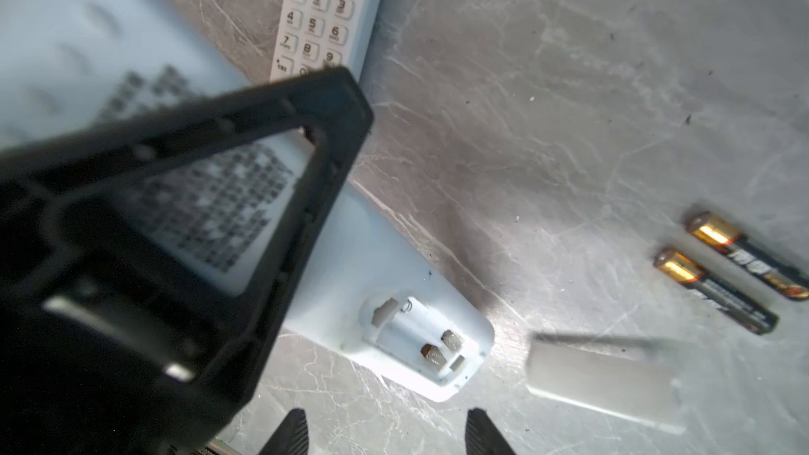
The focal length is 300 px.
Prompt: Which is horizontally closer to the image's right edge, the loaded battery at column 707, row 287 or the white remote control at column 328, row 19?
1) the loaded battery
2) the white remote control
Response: 1

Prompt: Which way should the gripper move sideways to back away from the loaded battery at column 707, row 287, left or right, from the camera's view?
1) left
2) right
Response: 1

